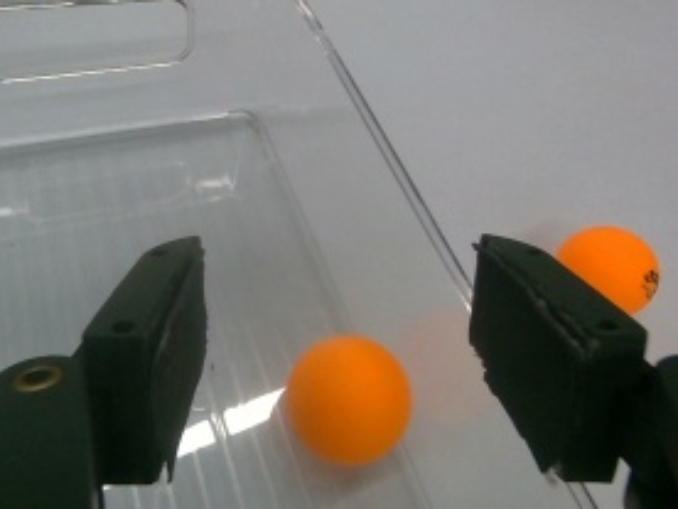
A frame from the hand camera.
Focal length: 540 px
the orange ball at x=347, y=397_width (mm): 39
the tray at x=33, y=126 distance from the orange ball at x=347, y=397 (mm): 184
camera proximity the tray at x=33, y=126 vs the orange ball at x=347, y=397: orange ball
